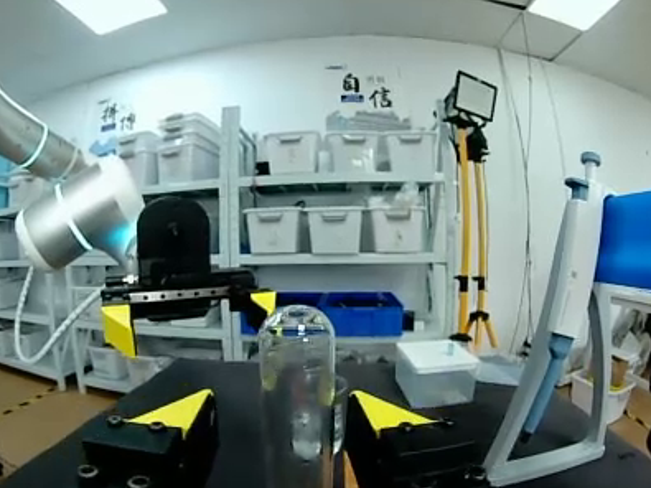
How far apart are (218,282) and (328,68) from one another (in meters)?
2.464

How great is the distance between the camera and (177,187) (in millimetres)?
1824

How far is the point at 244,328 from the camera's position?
1.802 metres

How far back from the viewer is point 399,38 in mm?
2344

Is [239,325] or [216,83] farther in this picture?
[216,83]

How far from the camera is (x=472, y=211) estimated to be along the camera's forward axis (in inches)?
86.48

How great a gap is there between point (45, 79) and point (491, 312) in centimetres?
428.0

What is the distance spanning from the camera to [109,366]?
1.860 meters

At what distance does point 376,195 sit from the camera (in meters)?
2.212

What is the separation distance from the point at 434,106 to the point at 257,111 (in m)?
1.279

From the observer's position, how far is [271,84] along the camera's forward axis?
7.776ft

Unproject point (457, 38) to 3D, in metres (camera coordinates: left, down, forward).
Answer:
(-1.091, -1.636, 2.284)

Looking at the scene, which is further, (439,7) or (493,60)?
(493,60)

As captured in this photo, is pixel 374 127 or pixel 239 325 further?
pixel 374 127

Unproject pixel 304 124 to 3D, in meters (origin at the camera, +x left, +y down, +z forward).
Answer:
(0.136, -0.843, 2.351)

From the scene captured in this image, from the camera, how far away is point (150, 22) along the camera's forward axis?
6.244 feet

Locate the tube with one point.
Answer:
(295, 427)

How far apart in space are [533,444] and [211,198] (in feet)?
7.303
